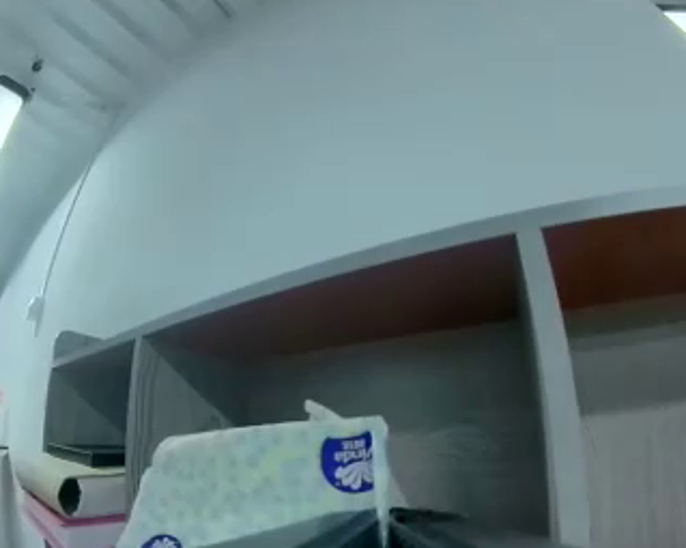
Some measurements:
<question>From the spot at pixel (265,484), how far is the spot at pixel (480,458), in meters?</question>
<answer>0.179 m</answer>
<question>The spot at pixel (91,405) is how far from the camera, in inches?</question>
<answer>17.1 in</answer>
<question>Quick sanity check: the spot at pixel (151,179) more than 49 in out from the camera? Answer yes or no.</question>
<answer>no</answer>
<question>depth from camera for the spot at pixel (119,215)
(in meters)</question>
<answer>0.862 m</answer>
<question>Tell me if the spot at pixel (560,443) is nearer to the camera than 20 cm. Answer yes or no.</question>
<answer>yes</answer>
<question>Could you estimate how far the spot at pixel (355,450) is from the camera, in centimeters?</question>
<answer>10.8 cm</answer>
